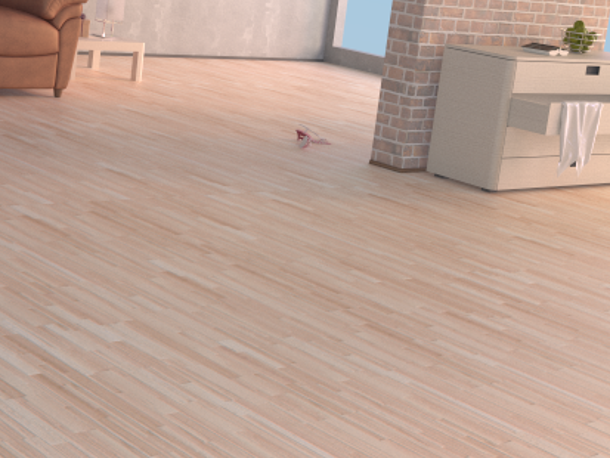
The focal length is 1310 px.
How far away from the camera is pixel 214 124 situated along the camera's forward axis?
6739 millimetres

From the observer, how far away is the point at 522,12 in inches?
250

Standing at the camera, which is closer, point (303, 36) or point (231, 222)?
point (231, 222)

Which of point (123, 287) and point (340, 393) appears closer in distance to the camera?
point (340, 393)

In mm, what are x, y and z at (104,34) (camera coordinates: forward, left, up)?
(8073, 1250, 1208)

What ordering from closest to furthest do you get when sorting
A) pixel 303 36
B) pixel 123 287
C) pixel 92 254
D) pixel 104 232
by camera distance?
pixel 123 287, pixel 92 254, pixel 104 232, pixel 303 36

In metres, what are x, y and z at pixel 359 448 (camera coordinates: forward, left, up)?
(2.79, -0.11, -0.46)

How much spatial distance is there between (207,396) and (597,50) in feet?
14.1

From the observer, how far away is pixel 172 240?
14.1ft

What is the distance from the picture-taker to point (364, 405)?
3.04m

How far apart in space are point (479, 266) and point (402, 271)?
13.2 inches

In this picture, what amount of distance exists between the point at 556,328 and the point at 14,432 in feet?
5.94

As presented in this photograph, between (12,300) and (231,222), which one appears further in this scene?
(231,222)

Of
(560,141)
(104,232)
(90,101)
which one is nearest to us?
(104,232)

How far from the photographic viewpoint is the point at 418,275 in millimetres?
4263

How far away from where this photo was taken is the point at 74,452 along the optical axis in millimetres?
2570

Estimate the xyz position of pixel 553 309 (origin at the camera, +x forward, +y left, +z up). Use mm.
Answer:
(4067, -761, -246)

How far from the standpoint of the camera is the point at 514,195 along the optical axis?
5851 mm

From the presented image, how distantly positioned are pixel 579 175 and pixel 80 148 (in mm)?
2336

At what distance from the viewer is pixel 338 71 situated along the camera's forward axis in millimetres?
9987

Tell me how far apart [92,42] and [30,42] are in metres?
1.03

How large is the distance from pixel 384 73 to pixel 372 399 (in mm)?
3213

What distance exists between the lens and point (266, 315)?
11.9ft
